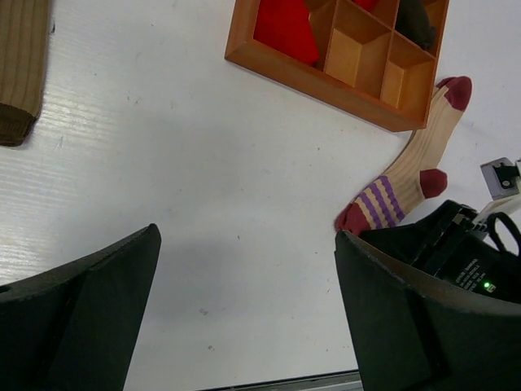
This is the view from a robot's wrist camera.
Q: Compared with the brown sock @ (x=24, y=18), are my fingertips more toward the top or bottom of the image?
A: Bottom
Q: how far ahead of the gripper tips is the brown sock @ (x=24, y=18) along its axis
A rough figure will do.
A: 17 centimetres
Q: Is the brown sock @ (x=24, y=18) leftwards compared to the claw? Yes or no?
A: Yes
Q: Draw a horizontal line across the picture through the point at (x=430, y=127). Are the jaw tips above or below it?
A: Below
